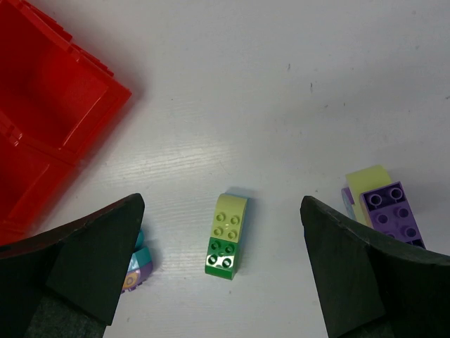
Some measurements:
Prompt: With sorted(objs, key=lambda o: -o.x), would the red tray @ column 60, row 96 appear after or before a detection at the image's centre column?
a. before b. after
Response: b

Prompt: Imagine showing someone this image flipped left-to-right; which object would they see farther left, the yellow lego @ column 374, row 177 or the green brick @ column 221, row 264?
a. the green brick b. the yellow lego
Response: b

Prompt: If the red tray @ column 60, row 96 were pushed directly toward the centre of the photo, which way would it move in the image, right or left?
a. left b. right
Response: b

Prompt: If I tell the robot to shift its gripper leftward in the camera frame, will that help it reach the yellow lego @ column 374, row 177?
a. yes b. no
Response: b

